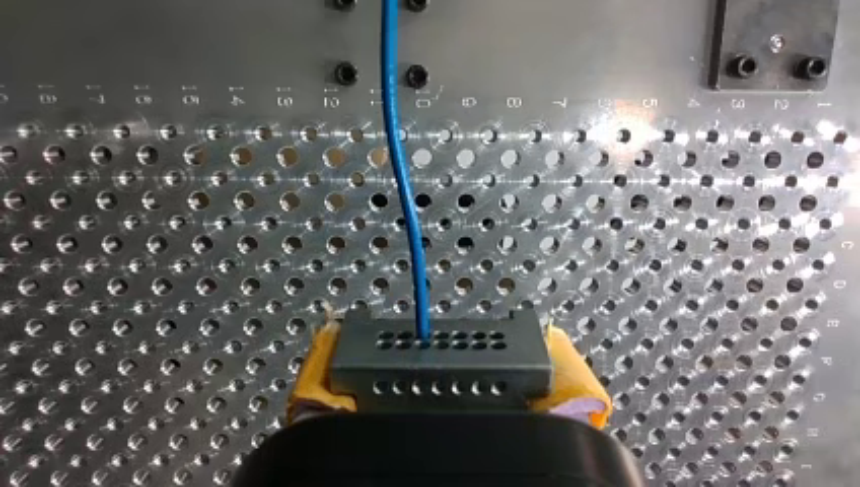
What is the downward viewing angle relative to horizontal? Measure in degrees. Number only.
77
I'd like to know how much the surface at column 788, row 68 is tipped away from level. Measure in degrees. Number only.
3
